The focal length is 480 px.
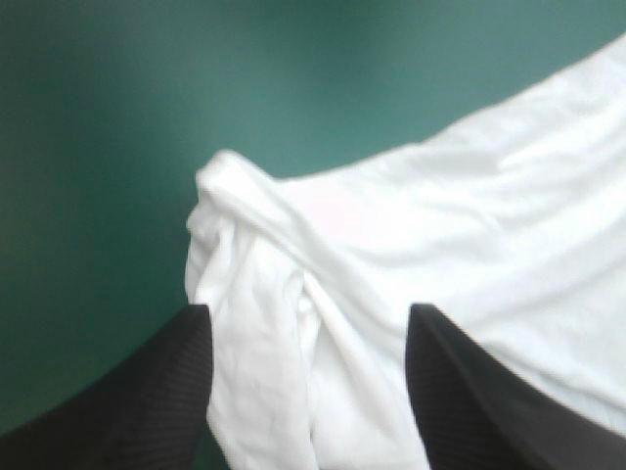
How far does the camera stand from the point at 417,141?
330 millimetres

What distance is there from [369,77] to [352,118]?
35 mm

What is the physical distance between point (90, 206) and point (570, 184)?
31.2 centimetres

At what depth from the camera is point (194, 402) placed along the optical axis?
0.335ft

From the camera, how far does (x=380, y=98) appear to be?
1.107 ft

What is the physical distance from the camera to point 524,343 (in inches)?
11.54

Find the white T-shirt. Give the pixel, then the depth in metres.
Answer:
[294,255], 0.272 metres

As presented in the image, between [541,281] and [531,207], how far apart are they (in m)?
0.049

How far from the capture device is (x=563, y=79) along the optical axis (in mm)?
351

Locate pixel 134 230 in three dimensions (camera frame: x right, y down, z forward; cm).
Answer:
(-10.7, 1.2, 29.8)

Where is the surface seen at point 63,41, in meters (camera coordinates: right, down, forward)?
(-0.169, -0.116, 0.336)

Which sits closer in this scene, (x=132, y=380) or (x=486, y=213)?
(x=132, y=380)

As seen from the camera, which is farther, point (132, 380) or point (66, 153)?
point (66, 153)

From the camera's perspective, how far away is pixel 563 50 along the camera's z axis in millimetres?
361

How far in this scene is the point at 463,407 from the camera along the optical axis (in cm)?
8.3

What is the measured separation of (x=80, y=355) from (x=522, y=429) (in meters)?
0.265

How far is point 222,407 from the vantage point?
0.272 meters
